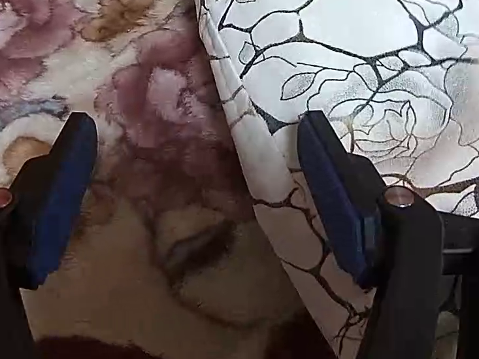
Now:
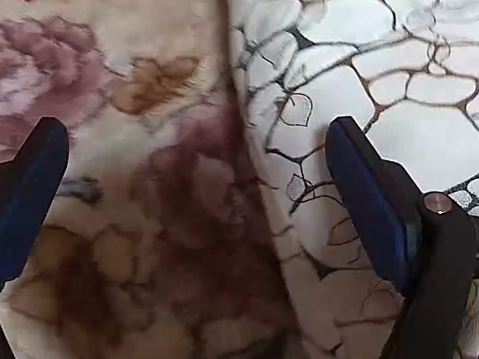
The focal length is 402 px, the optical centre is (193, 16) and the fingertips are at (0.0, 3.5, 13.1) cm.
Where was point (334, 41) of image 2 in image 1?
out of view
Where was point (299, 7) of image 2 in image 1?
out of view
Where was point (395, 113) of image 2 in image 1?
out of view
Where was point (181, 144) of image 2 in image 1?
[140, 63]
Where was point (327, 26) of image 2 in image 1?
out of view
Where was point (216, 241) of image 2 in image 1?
[169, 139]
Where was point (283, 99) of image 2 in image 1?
out of view
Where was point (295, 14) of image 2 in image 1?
out of view
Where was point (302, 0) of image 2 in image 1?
out of view
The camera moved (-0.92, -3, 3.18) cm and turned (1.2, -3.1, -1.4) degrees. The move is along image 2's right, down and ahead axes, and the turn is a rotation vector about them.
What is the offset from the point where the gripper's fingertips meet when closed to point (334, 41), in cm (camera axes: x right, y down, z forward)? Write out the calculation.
Match in image 1: out of view, so can't triangulate
Depth by eye ≈ 14.0 cm
Right of the camera ≈ 5.1 cm
Down from the camera ≈ 0.9 cm
Offset = (right, down, depth) - fingertips = (5.1, 0.9, 14.0) - (0.0, 3.5, 13.1) = (5.1, -2.6, 0.9) cm
Between the fingers? no
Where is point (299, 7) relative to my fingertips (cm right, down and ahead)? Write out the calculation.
Match in image 1: out of view, so can't triangulate
Depth by eye ≈ 15.5 cm
Right of the camera = (x - centre x) · depth / focal length = (299 - 193) · 15.5 / 402 = 4.1 cm
Down from the camera = (y - centre y) · depth / focal length = (7 - 16) · 15.5 / 402 = -0.3 cm
Offset = (right, down, depth) - fingertips = (4.1, -0.3, 15.5) - (0.0, 3.5, 13.1) = (4.1, -3.8, 2.4) cm
Between the fingers? no
